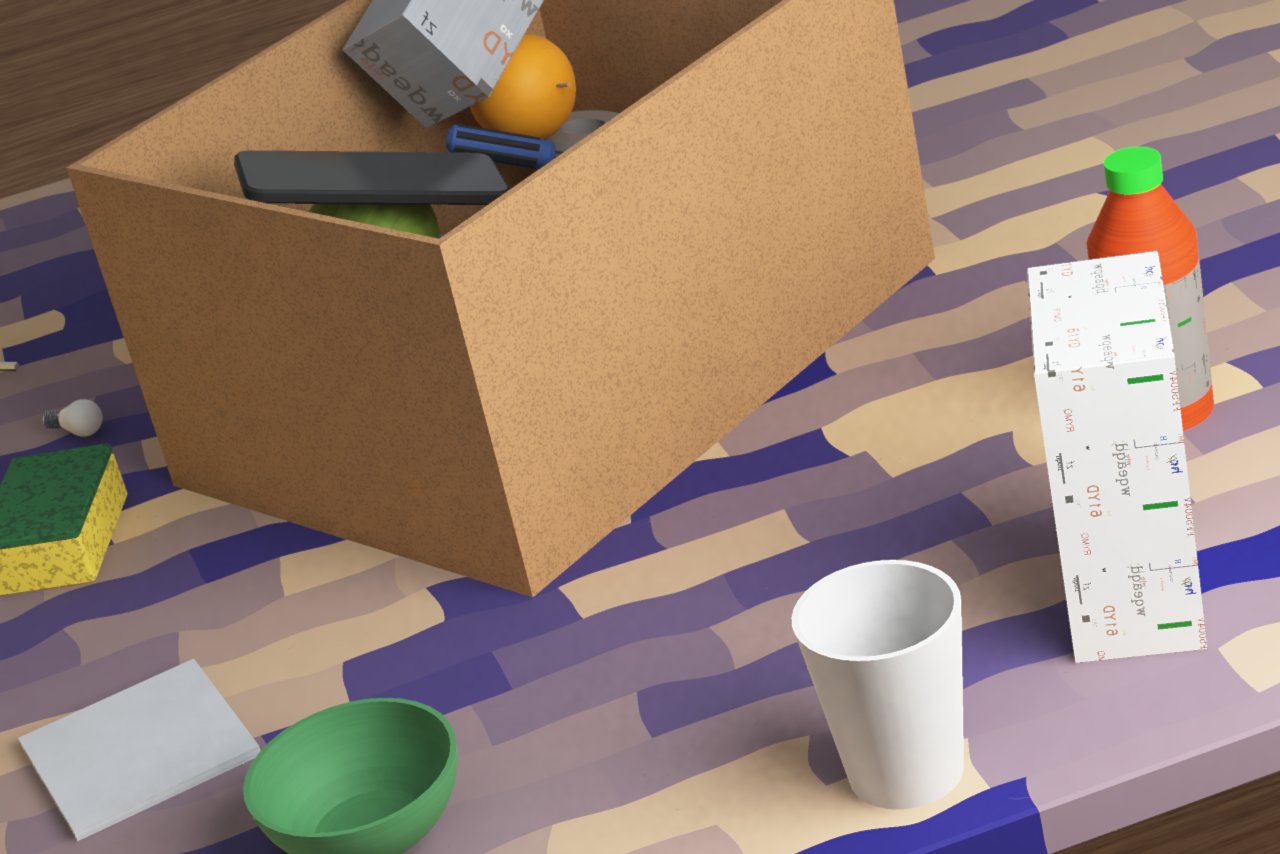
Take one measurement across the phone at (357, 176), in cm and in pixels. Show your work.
Real size ~ 15.3 cm
Endpoints: (238, 176), (503, 178)
Size in the image = sqrt((503 - 238)**2 + (178 - 176)**2) = 265 px
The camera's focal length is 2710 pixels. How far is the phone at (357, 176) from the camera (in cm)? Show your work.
Depth = focal length * real size / size in the image = 2710 * 15.3 / 265 = 156.5 cm
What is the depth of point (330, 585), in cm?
153.5
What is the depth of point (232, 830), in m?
1.356
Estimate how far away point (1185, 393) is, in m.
1.486
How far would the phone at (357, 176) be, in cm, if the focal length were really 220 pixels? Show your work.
Depth = focal length * real size / size in the image = 220 * 15.3 / 265 = 12.7 cm
